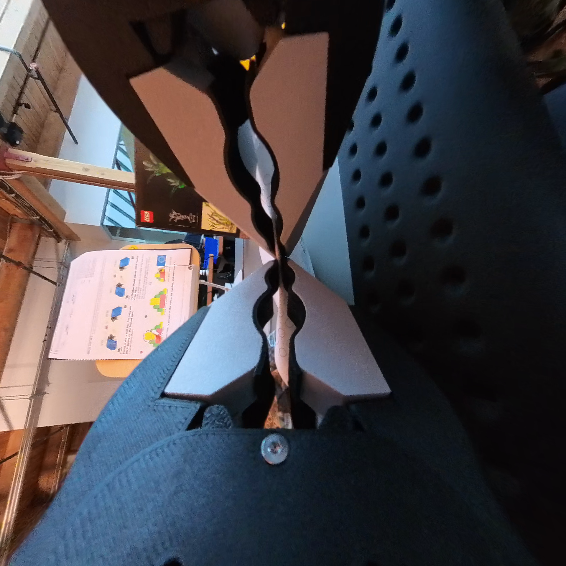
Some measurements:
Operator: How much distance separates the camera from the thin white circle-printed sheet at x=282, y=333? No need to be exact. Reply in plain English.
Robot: The estimated depth of the thin white circle-printed sheet at x=282, y=333 from the camera is 15 cm.
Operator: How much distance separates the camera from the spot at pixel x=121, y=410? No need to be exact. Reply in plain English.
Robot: The estimated depth of the spot at pixel x=121, y=410 from the camera is 6 cm.
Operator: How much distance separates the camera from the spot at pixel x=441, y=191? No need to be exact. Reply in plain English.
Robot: The estimated depth of the spot at pixel x=441, y=191 from the camera is 10 cm.
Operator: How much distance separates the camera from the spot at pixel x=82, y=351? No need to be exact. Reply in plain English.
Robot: The estimated depth of the spot at pixel x=82, y=351 from the camera is 58 cm.
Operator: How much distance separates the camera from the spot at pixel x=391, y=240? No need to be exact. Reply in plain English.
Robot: The estimated depth of the spot at pixel x=391, y=240 from the camera is 13 cm.
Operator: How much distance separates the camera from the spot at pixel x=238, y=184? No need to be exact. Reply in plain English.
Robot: The estimated depth of the spot at pixel x=238, y=184 from the camera is 10 cm.
